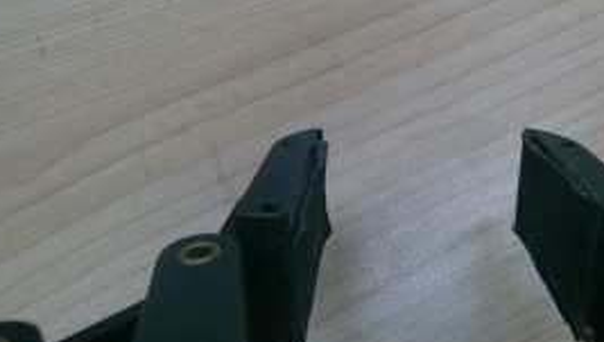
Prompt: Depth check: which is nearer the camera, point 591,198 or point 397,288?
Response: point 591,198

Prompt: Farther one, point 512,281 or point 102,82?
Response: point 102,82

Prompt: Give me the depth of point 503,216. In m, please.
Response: about 0.121 metres

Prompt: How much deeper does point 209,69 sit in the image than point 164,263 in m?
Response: about 0.085 metres

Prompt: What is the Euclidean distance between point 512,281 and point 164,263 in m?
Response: about 0.084 metres

